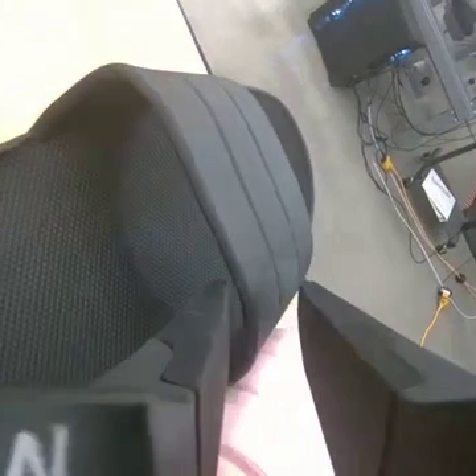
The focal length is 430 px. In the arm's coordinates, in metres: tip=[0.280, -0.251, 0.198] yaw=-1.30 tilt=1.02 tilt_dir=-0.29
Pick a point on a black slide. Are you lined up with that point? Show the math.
Black slide: pixel (57, 225)
Spot straight below the gripper: (252, 310)
Gap right in the picture ≈ -0.042 m
Gap up in the picture ≈ 0.022 m
Picture right, in the arm's axes = (cos(yaw), sin(yaw)) = (cos(-1.30), sin(-1.30)) = (0.267, -0.964)
Picture up, in the arm's axes = (-sin(yaw), cos(yaw)) = (0.964, 0.267)
Move = gap right · picture right + gap up · picture up = -0.042 · (0.267, -0.964) + 0.022 · (0.964, 0.267) = (0.010, 0.046) m
New position = tip + move = (0.280, -0.251) + (0.010, 0.046) = (0.290, -0.205) m
Length of the move = √(0.010² + 0.046²) = 0.047 m
Lined up (within 0.02 m)? 0.047 ≥ 0.02, so no
